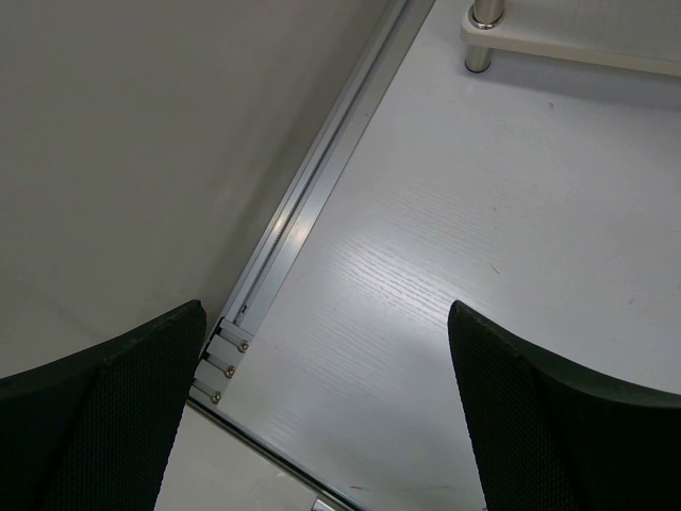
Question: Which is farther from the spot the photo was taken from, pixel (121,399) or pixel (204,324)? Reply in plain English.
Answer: Pixel (204,324) is the more distant one.

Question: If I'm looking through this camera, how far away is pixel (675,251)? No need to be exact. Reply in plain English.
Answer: Close to 37 centimeters.

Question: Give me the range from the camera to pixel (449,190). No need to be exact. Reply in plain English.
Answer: Its depth is about 41 centimeters.

